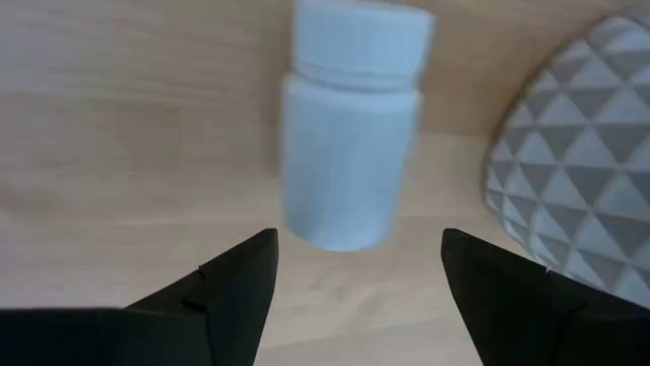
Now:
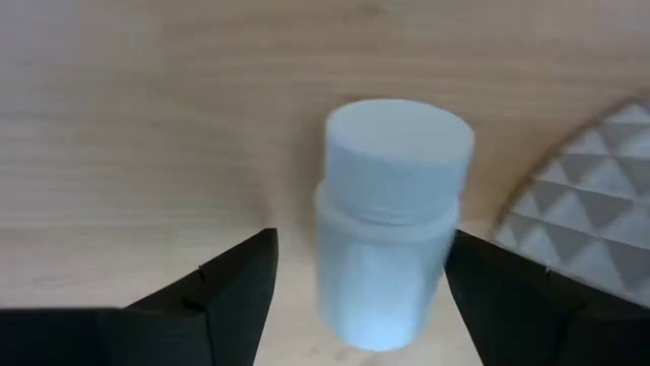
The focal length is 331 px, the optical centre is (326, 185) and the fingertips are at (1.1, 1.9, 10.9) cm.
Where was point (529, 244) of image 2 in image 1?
[525, 151]
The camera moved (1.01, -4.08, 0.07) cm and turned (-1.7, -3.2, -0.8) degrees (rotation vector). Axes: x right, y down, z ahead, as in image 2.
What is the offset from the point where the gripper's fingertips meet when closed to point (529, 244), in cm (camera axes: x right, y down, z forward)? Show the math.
Same point in image 1: (525, 151)
Lens distortion: small
With the camera's turn undone = (525, 151) rotated by (1.7, 3.2, 0.8) degrees = (552, 143)
Disparity in y = 143 - 244 = -101 px
Pixels from centre = 143 - 185 = -42 px
Depth = (focal length * move down - pixels from centre * move ahead) / disparity = (331 * (-4.08) - (-42) * 0.07) / (-101) = (-1350.48 - (-2.94)) / (-101) = -1347.54 / (-101) = 13.3 cm
Right of the camera = (x - centre x) * depth / focal length = (529 - 326) * 13.3 / 331 = 8.2 cm
Down from the camera = (y - centre y) * depth / focal length = (244 - 185) * 13.3 / 331 = 2.4 cm
From the fingertips = (right, down, depth) - fingertips = (8.2, 2.4, 13.3) - (1.1, 1.9, 10.9) = (7.1, 0.5, 2.4) cm
Between the fingers? no
